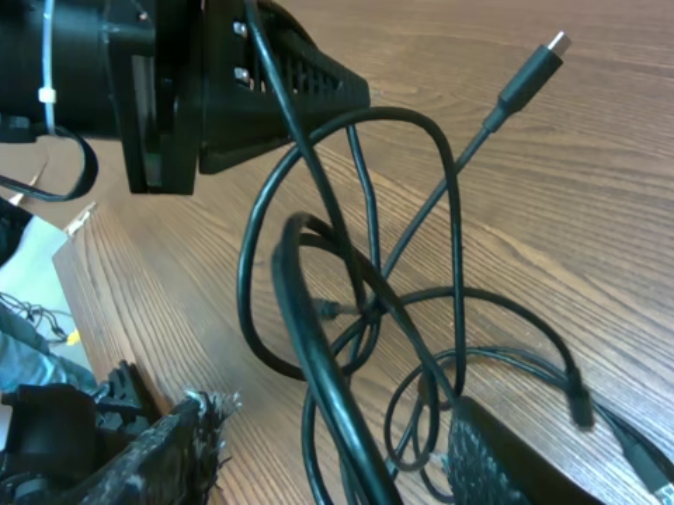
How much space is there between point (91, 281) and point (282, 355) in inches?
16.86

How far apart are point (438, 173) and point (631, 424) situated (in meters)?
0.283

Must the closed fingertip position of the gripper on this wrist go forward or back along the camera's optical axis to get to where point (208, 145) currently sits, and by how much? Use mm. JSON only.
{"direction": "forward", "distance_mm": 79}

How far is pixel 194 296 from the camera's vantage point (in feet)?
1.901

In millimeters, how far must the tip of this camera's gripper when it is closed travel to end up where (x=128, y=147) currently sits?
131

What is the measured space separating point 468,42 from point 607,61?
0.171 metres

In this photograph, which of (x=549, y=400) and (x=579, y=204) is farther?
(x=579, y=204)

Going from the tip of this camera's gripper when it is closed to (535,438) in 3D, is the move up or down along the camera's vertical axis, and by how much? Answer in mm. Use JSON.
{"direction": "down", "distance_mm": 96}

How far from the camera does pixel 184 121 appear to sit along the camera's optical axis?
15.9 centimetres

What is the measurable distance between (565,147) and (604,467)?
10.71 inches

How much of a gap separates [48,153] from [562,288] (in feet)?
2.686

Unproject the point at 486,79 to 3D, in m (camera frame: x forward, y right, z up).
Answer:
(0.514, 0.170, 0.197)

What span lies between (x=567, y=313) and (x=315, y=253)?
0.264 metres

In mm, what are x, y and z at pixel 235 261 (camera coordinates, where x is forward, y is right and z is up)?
(573, -127, -11)

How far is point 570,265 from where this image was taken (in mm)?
364

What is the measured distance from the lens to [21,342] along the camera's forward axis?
1194mm

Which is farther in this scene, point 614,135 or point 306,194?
point 306,194

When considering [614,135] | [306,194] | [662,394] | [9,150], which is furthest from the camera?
[9,150]

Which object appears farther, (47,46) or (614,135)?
(614,135)

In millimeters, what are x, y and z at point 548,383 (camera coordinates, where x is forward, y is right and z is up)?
(330, 154, -96)

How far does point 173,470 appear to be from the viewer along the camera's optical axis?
0.218ft

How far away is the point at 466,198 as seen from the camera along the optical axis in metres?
0.447

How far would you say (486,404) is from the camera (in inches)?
13.56

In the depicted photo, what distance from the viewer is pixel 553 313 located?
353mm

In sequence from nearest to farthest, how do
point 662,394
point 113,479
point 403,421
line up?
point 113,479 → point 662,394 → point 403,421

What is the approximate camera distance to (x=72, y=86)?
149mm

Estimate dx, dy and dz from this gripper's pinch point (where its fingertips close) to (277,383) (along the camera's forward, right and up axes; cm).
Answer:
(35.4, -5.9, -9.5)
